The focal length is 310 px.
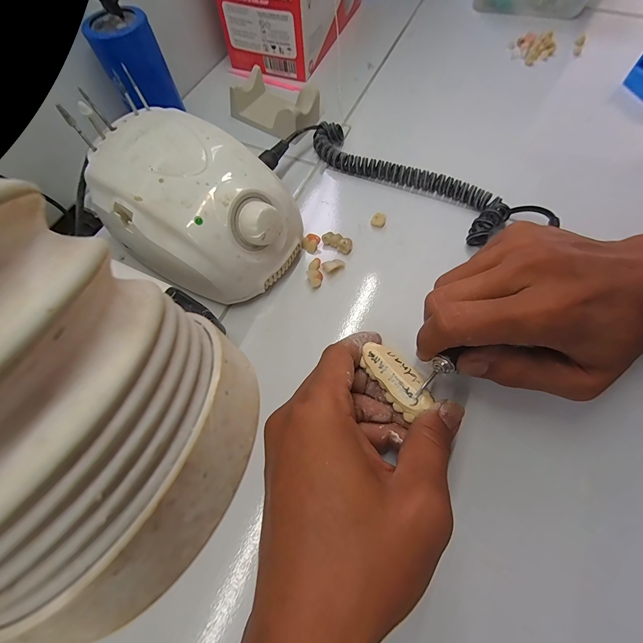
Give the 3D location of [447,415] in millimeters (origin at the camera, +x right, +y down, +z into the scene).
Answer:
(71, 53, 177)

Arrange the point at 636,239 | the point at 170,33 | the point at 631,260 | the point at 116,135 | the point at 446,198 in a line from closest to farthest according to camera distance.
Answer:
1. the point at 631,260
2. the point at 636,239
3. the point at 116,135
4. the point at 446,198
5. the point at 170,33

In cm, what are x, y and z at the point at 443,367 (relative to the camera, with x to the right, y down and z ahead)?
(7.3, 2.8, 18.7)

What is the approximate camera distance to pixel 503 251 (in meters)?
0.184

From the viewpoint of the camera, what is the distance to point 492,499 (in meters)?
0.193

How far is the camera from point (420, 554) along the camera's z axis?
12.2 cm

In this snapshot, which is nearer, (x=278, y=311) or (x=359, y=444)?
(x=359, y=444)

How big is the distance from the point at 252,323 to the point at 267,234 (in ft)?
0.233

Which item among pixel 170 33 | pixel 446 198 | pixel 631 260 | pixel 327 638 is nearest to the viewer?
pixel 327 638

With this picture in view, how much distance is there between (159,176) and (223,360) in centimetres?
18.8

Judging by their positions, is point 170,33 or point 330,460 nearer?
point 330,460

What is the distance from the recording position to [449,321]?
162 millimetres

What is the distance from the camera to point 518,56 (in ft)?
1.226

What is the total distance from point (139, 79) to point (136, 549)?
0.339 metres

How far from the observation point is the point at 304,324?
24.5 centimetres

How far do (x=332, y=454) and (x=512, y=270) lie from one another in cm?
13.1

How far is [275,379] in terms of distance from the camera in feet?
0.727

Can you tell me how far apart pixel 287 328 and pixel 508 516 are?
0.187 meters

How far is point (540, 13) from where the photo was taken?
15.96 inches

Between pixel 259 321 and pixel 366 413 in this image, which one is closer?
pixel 366 413

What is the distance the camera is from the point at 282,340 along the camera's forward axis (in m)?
0.239

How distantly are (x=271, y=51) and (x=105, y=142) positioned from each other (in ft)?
0.795

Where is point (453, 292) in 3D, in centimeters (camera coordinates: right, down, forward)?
(7.6, -1.7, 18.0)
